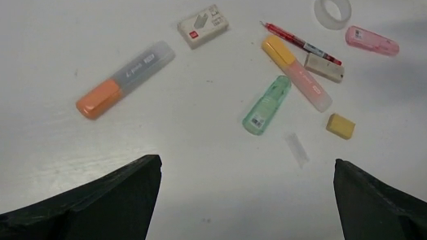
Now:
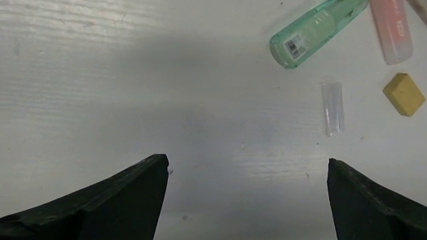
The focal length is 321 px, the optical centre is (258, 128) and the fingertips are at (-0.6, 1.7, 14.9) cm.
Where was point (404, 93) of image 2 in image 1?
[339, 125]
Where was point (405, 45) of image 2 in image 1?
[324, 97]
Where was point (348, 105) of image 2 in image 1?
[306, 144]
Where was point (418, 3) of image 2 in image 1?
[322, 73]
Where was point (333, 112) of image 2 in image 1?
[298, 152]
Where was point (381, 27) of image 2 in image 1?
[306, 92]
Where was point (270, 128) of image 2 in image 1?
[261, 174]
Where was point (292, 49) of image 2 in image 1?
[256, 122]
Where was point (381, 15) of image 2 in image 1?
[303, 87]
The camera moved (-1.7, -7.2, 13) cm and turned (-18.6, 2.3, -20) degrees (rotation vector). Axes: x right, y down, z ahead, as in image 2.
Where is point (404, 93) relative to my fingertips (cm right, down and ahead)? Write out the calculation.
Same point in image 1: (339, 125)
Lens distortion: small
Without the rotation = (339, 125) rotated by (18.6, -2.3, 20) degrees = (343, 47)
Parallax in x = 343 - 404 = -61 px
Pixels from centre = 343 - 258 = 85 px
Depth = (focal length * move right - pixels from centre * move ahead) / parallax = (321 * (-1.7) - 85 * 13) / (-61) = (-545.7 - 1105) / (-61) = -1650.7 / (-61) = 27.1 cm
Right of the camera = (x - centre x) * depth / focal length = (404 - 258) * 27.1 / 321 = 12.3 cm
Down from the camera = (y - centre y) * depth / focal length = (93 - 128) * 27.1 / 321 = -3.0 cm
Offset = (right, down, depth) - fingertips = (12.3, -3.0, 27.1) - (-0.6, 1.7, 14.9) = (12.9, -4.7, 12.2) cm
If I closed now, would that point be between the fingertips? no
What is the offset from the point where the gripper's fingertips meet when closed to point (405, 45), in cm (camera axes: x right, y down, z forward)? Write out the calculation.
Same point in image 1: (324, 97)
Lens distortion: small
Without the rotation = (324, 97) rotated by (18.6, -2.3, 20) degrees = (341, 12)
Parallax in x = 341 - 405 = -64 px
Pixels from centre = 341 - 258 = 83 px
Depth = (focal length * move right - pixels from centre * move ahead) / parallax = (321 * (-1.7) - 83 * 13) / (-64) = (-545.7 - 1079) / (-64) = -1624.7 / (-64) = 25.4 cm
Right of the camera: about 11.8 cm
Down from the camera: about -6.7 cm
Offset = (right, down, depth) - fingertips = (11.8, -6.7, 25.4) - (-0.6, 1.7, 14.9) = (12.4, -8.4, 10.5) cm
If I closed now, would that point be between the fingertips? no
